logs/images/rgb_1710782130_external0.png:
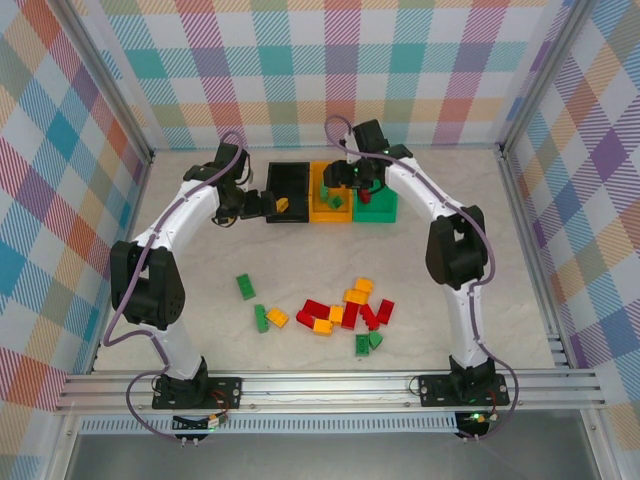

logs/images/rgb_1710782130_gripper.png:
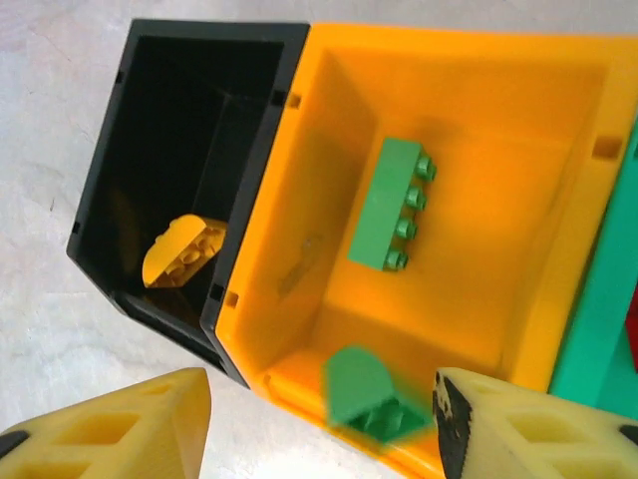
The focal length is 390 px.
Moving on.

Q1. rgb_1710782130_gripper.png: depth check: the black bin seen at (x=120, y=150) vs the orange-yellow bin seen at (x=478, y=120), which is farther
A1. the black bin

